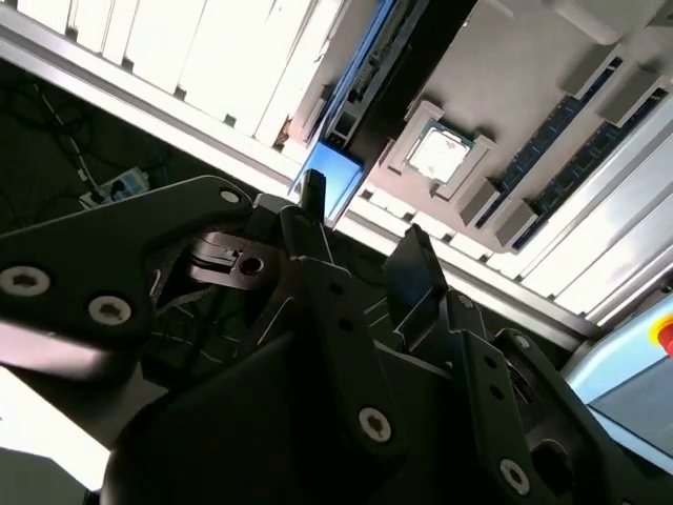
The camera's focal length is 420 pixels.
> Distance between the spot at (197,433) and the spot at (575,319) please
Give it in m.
Roughly 0.418 metres.
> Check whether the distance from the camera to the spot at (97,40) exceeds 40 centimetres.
nope
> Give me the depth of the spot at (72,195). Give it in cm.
Around 127.1 centimetres.
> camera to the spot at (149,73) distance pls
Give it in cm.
The camera is 29.6 centimetres from the spot at (149,73).
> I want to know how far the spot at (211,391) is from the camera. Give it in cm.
The spot at (211,391) sits about 6.5 centimetres away.
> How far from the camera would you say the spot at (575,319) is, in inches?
Roughly 15.5 inches from the viewpoint.
